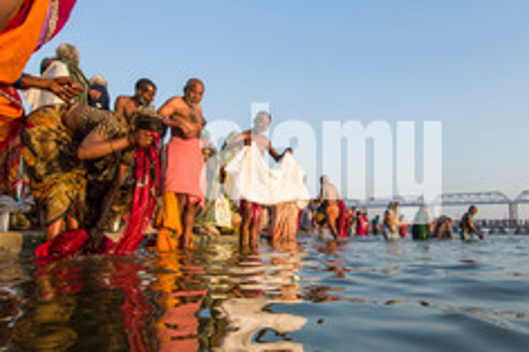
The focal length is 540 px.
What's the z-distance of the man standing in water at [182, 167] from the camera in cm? about 410 cm
